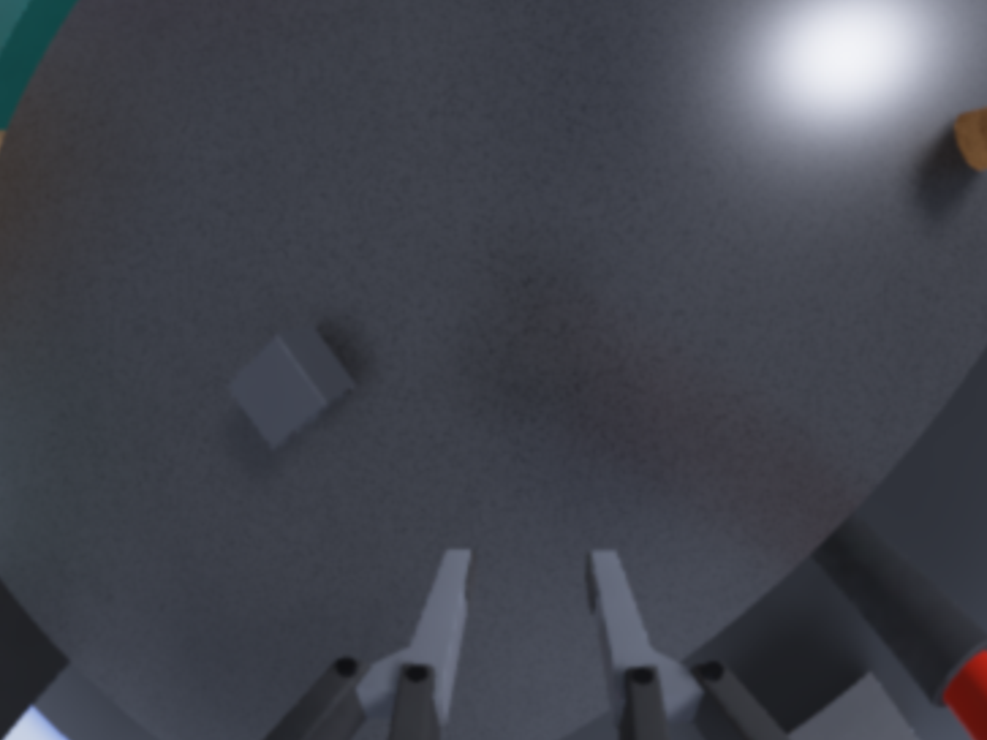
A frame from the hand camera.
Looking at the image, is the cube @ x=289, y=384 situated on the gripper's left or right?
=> Left for the cube @ x=289, y=384.
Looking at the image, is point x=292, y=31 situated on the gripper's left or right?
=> Left for point x=292, y=31.
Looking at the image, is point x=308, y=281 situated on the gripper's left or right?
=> Left for point x=308, y=281.
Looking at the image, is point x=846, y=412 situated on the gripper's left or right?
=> Right for point x=846, y=412.
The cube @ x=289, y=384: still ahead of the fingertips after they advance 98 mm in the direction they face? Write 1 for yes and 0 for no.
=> 0
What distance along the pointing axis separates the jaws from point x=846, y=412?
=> 3.5 in in the pointing direction.
